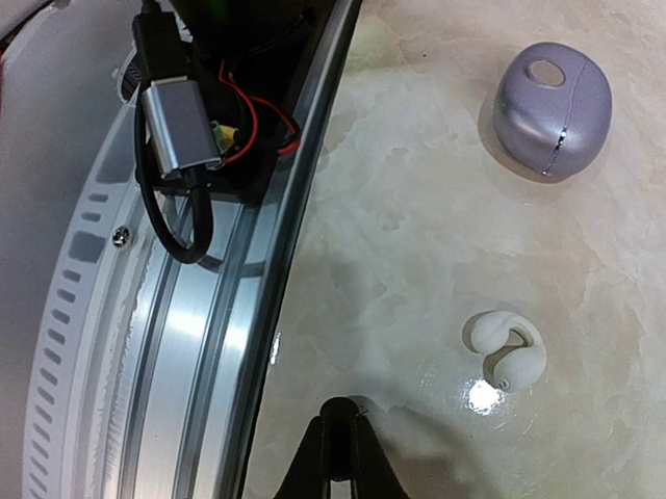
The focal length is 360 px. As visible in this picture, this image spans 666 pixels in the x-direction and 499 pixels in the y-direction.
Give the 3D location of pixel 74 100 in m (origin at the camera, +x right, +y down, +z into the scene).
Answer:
(-0.196, -0.111, 0.202)

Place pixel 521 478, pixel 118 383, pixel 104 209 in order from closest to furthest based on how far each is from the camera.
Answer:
pixel 521 478 < pixel 118 383 < pixel 104 209

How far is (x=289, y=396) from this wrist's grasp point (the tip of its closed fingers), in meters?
0.028

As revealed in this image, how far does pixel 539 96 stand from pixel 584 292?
0.240ft

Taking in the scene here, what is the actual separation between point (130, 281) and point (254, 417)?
0.267 ft

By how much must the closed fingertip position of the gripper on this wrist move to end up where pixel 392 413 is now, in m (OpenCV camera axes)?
(0.018, 0.002, 0.015)

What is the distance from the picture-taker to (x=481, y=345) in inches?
4.06

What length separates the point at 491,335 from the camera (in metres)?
0.103

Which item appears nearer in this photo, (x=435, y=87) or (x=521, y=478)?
(x=521, y=478)

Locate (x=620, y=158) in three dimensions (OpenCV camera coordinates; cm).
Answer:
(12.7, -4.0, 11.8)

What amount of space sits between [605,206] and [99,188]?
0.797 feet

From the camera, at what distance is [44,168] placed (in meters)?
0.184

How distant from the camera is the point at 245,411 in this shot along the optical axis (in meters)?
0.118

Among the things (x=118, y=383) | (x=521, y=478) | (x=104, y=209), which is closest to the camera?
(x=521, y=478)

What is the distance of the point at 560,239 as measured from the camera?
0.115 meters

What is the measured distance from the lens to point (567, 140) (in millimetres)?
101

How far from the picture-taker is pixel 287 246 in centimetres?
13.5

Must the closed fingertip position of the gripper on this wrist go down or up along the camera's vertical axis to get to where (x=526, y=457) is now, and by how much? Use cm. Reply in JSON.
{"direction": "down", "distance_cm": 1.9}

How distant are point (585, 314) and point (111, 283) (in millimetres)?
198

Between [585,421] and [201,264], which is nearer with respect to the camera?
[585,421]

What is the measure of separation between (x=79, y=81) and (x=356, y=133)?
23.6 centimetres

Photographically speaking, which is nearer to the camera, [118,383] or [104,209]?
[118,383]

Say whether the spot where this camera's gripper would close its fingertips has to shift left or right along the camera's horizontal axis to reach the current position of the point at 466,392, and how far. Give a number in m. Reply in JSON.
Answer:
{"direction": "right", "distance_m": 0.043}

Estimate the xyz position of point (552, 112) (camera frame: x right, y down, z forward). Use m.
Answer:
(0.076, -0.047, 0.102)

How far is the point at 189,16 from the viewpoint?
0.414 ft

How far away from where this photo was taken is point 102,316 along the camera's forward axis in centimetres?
13.8
